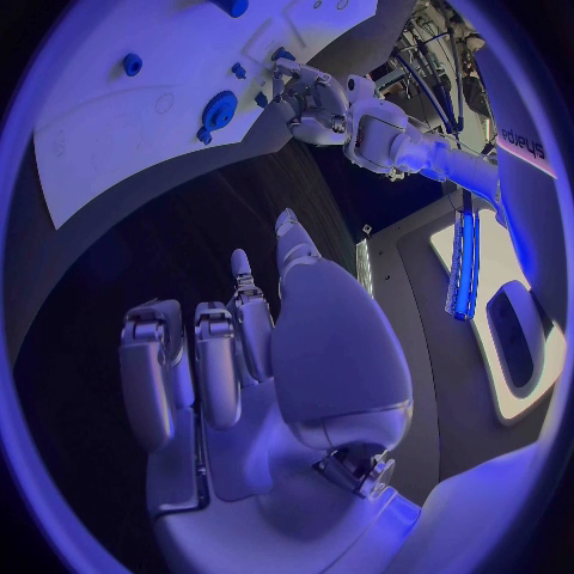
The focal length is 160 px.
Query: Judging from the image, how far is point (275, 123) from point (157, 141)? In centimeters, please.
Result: roughly 38.5 centimeters
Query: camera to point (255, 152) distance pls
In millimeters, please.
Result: Maybe 498 millimeters.
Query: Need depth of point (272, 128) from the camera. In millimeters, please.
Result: The camera is 415 millimeters from point (272, 128).
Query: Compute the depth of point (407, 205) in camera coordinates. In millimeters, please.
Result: About 2255 millimeters from the camera.
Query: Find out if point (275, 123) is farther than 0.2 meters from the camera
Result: yes
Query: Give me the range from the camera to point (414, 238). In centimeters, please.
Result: The camera is 193.3 centimeters from point (414, 238).
